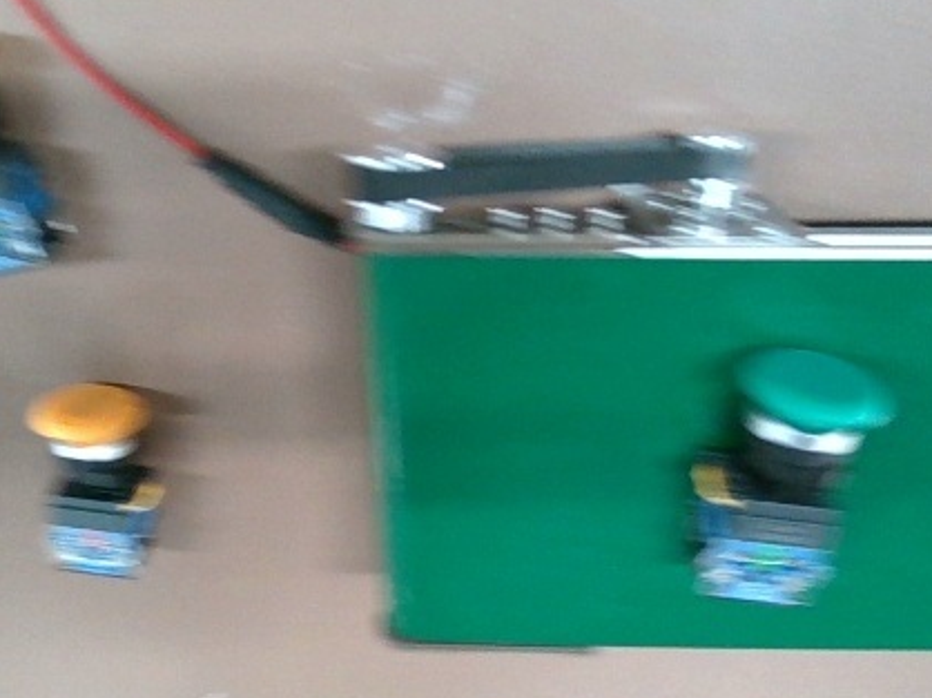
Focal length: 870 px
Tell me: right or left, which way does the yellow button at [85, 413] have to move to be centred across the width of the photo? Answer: right
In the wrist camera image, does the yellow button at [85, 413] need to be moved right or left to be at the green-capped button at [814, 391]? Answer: right
